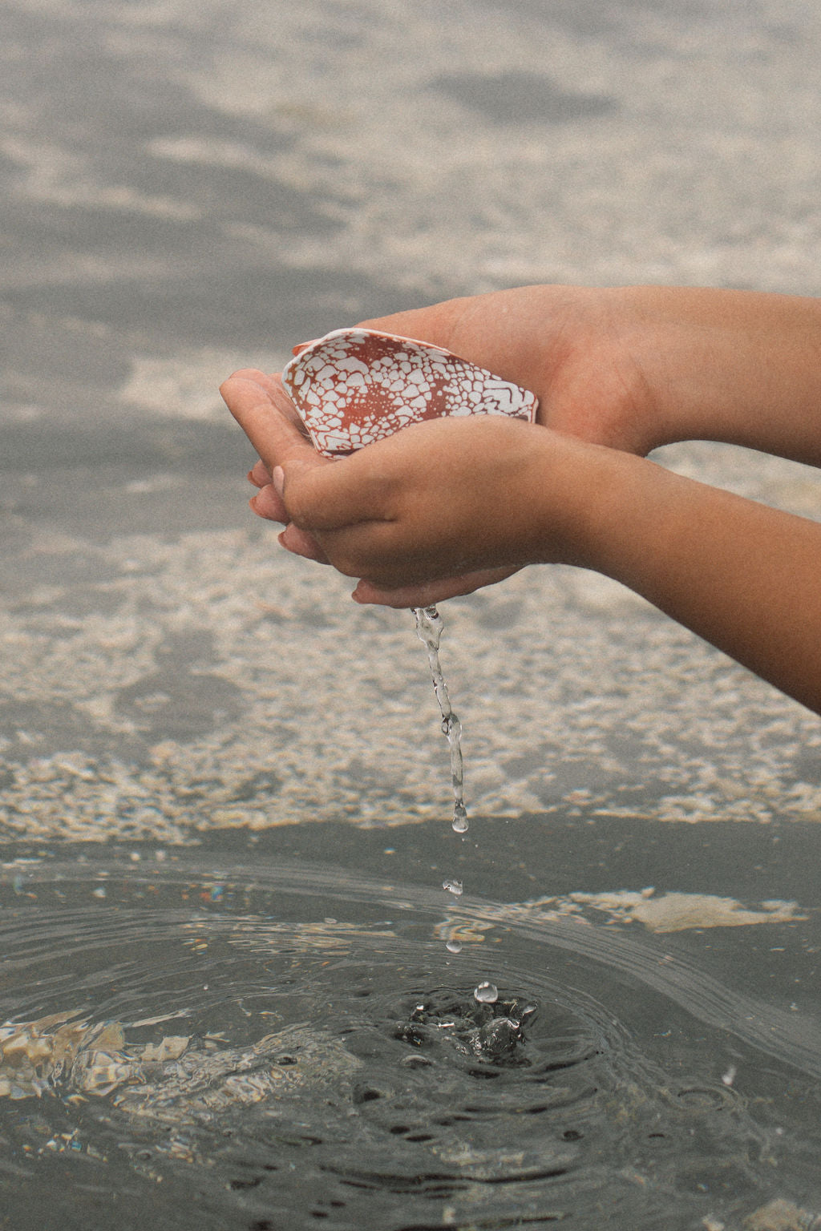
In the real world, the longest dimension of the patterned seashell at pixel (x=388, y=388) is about 9.3 centimeters.
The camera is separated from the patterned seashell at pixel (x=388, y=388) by 79.3 centimeters.
